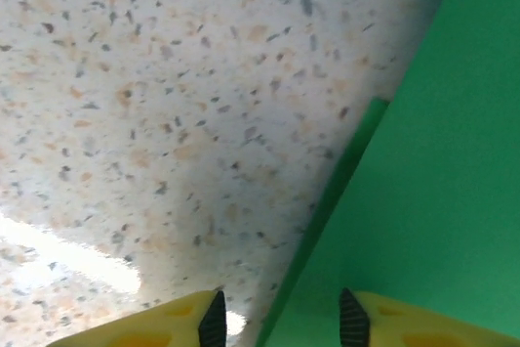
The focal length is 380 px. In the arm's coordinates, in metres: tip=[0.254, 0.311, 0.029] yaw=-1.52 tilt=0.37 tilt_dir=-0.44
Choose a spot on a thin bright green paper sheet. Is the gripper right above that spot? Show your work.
Thin bright green paper sheet: pixel (460, 218)
Going straight down, the gripper lands at: (275, 286)
Error right in the image ≈ 0.049 m
Error up in the image ≈ 0.019 m
Image right, in the arm's axes = (cos(yaw), sin(yaw)) = (cos(-1.52), sin(-1.52)) = (0.051, -0.999)
Image up, in the arm's axes = (-sin(yaw), cos(yaw)) = (0.999, 0.051)
Move = error right × image right + error up × image up = 0.049 × (0.051, -0.999) + 0.019 × (0.999, 0.051) = (0.021, -0.048) m
Target = tip + move = (0.254, 0.311) + (0.021, -0.048) = (0.275, 0.263) m
Distance to move = √(0.021² + (-0.048)²) = 0.052 m
Lined up (within 0.02 m)? 0.052 ≥ 0.02, so no
